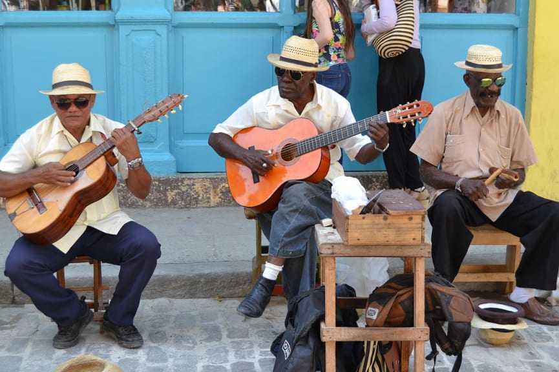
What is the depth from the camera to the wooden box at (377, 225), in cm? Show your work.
Opposite edges: (332, 218), (425, 218)
Physical span across the line of sight ≈ 38.6 cm
Span in the image = 425 - 332 = 93 px
Focal length ≈ 1380 px
Depth = focal length × physical span / span in the image = 1380 × 38.6 / 93 = 572.8 cm
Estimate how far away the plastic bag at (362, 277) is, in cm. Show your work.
Opposite edges: (335, 277), (389, 277)
Physical span across the line of sight ≈ 29.3 cm
Span in the image = 389 - 335 = 54 px
Depth = focal length × physical span / span in the image = 1380 × 29.3 / 54 = 748.8 cm
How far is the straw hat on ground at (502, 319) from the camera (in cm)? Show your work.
Opposite edges: (471, 322), (526, 323)
Physical span across the line of sight ≈ 28.7 cm
Span in the image = √((526 - 471)² + (323 - 322)²) = 55 px
Depth = focal length × physical span / span in the image = 1380 × 28.7 / 55 = 720.1 cm
